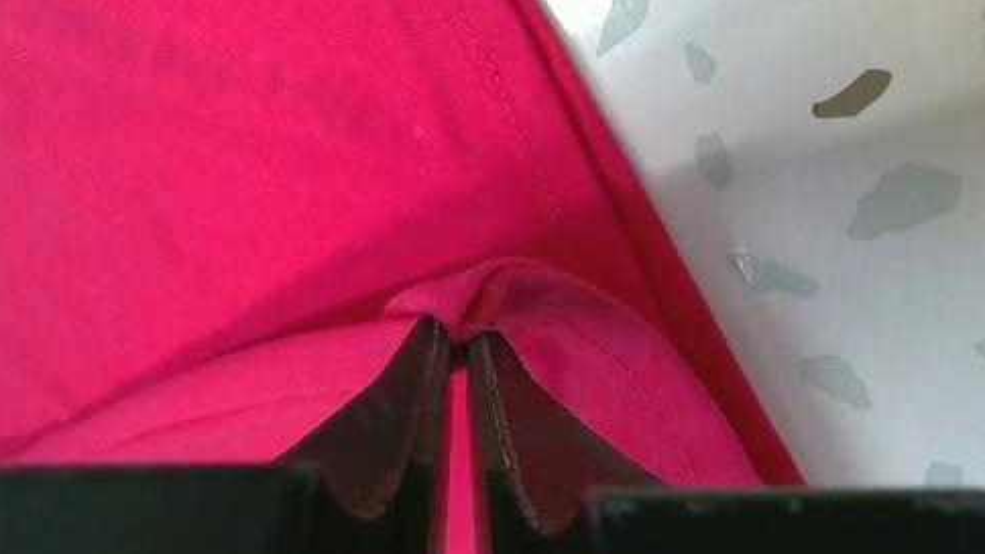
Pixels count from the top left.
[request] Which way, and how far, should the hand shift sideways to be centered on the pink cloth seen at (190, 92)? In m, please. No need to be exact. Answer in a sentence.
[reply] To line the gripper up with the pink cloth seen at (190, 92), it needs to move 0.08m left.
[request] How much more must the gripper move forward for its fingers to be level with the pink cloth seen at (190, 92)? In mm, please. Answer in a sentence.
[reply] In the gripper's forward direction, the gap from the tips to the pink cloth seen at (190, 92) measures 92mm.
